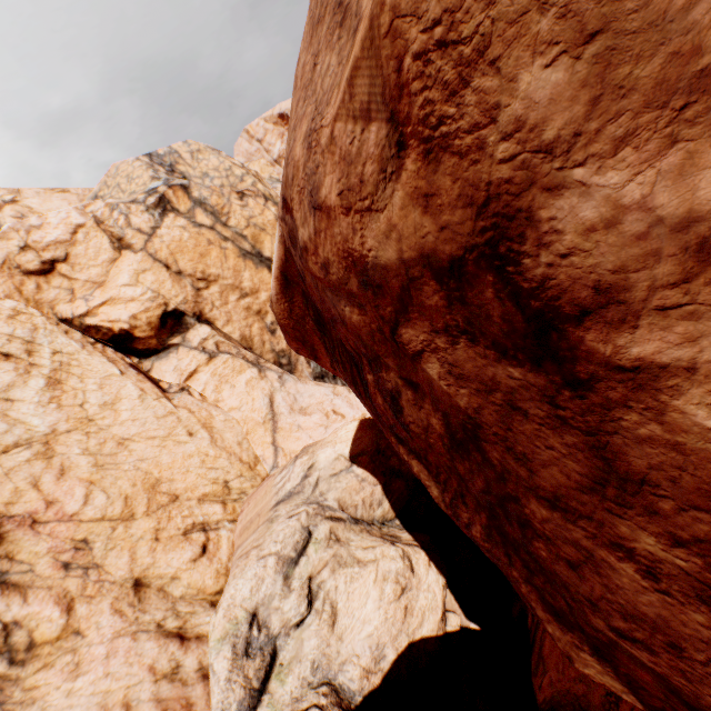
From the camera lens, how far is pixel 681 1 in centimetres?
104

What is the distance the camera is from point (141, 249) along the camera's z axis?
20.2 meters

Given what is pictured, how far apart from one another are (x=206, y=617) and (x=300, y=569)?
401cm

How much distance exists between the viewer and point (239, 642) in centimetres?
858

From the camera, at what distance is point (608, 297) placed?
1425 mm

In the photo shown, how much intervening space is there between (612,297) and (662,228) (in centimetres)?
28

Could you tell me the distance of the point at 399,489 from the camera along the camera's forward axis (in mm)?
13047

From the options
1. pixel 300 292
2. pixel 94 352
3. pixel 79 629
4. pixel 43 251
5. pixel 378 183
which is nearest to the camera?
pixel 378 183

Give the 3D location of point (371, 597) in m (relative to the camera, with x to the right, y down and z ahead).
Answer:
(0.44, 6.61, 9.72)

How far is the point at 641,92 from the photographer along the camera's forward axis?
1.15 metres

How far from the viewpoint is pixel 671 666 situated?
82.4 inches

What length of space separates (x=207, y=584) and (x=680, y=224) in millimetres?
14921

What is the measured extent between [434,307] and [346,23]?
6.90ft

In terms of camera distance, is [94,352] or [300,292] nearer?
[300,292]

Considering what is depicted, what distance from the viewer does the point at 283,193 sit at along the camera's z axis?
3730 millimetres

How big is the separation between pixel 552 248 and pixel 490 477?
197cm

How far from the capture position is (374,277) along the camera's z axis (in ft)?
8.30

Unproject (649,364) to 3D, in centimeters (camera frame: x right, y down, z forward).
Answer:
(117, 4, 142)

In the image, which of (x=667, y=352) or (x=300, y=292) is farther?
(x=300, y=292)

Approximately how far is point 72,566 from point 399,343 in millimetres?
13653

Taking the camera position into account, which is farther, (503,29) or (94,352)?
(94,352)

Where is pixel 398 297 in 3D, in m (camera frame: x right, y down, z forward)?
(0.30, -0.41, 2.50)

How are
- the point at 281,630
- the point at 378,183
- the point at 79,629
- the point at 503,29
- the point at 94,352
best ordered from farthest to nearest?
the point at 94,352 > the point at 79,629 > the point at 281,630 > the point at 378,183 > the point at 503,29
